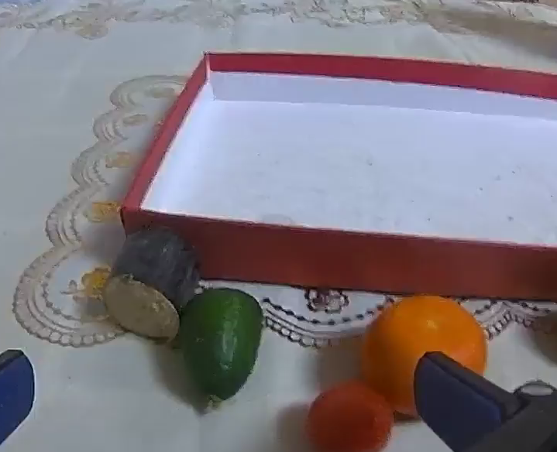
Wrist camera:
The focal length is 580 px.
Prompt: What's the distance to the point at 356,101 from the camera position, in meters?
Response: 0.371 meters

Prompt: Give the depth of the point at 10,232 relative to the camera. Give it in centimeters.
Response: 26.6 centimeters

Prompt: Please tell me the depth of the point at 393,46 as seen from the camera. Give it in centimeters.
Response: 48.7 centimeters

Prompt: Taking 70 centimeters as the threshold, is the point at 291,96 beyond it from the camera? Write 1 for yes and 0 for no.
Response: 0

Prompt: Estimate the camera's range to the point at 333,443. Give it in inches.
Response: 6.5 inches

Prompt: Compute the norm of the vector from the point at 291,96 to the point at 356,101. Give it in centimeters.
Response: 4.3 centimeters

